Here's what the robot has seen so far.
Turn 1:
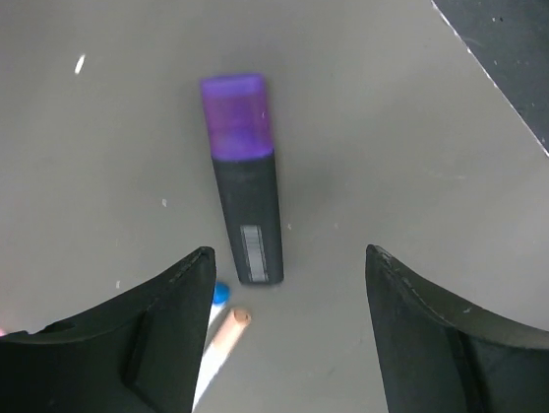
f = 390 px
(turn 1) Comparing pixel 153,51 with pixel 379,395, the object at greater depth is pixel 379,395.
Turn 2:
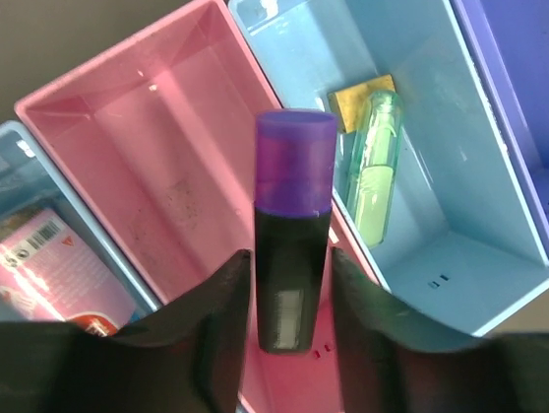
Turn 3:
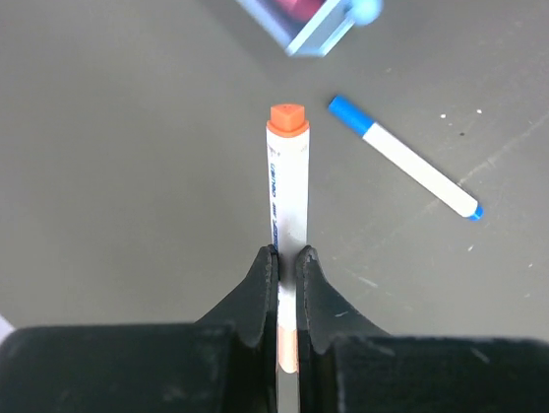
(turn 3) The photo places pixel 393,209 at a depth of 0.268 m.
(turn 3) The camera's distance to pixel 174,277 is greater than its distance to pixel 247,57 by 0.074 m.
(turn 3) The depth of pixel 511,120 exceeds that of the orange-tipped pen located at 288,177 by 0.112 m.
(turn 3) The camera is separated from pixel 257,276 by 0.112 m.
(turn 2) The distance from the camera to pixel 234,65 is 0.163 m.
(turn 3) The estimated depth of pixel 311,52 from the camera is 0.215 m.
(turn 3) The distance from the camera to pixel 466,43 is 0.226 m.
